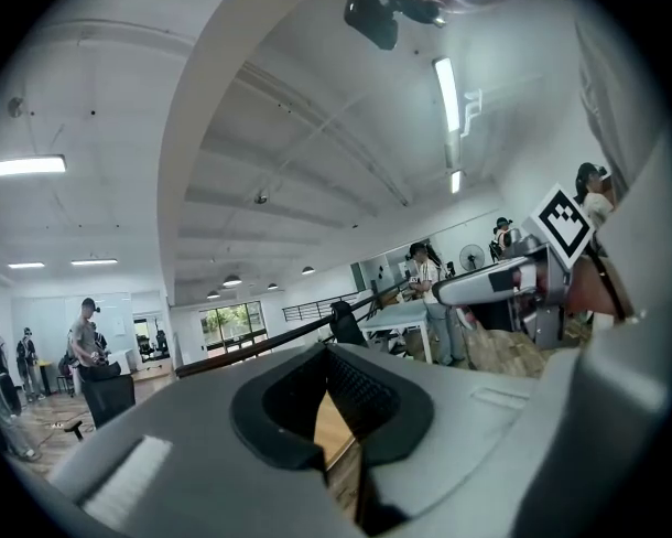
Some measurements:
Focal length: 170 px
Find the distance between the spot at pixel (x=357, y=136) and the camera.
95.9 inches

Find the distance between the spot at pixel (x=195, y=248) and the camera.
181.2 inches

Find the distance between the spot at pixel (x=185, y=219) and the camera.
129.0 inches

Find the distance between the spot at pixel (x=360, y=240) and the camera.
279.3 inches

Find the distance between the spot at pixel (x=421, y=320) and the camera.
68.2 inches

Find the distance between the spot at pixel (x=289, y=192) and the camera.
155.4 inches

